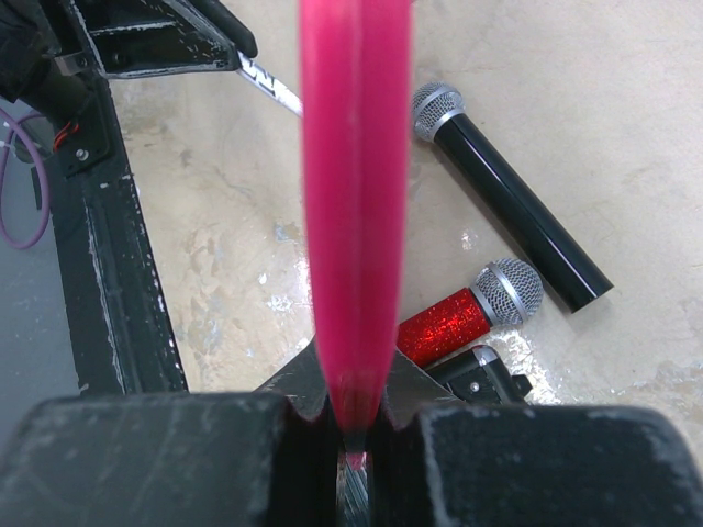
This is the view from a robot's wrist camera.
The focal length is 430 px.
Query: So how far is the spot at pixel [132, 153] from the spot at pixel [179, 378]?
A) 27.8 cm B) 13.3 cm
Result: A
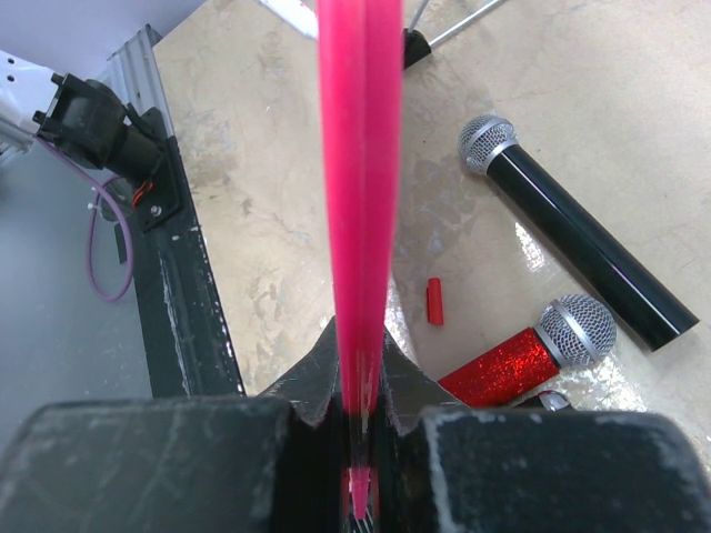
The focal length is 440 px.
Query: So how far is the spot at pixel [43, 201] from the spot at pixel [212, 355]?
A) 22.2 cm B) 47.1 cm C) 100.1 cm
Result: B
